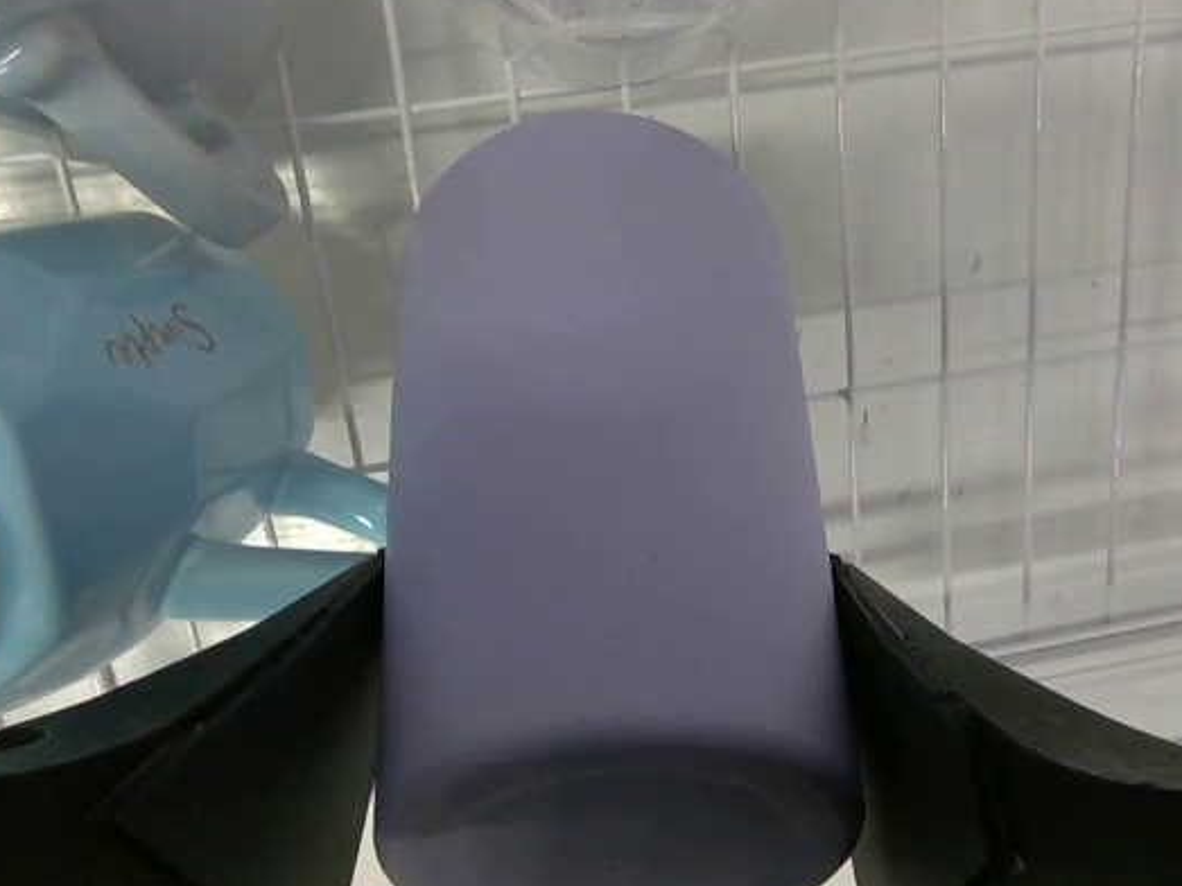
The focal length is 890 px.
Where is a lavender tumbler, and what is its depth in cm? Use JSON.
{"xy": [600, 500], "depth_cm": 11.1}
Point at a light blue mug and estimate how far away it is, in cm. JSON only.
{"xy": [80, 387], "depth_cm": 12.4}
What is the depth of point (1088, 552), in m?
0.315
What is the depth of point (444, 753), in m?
0.100
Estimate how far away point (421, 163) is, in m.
0.249
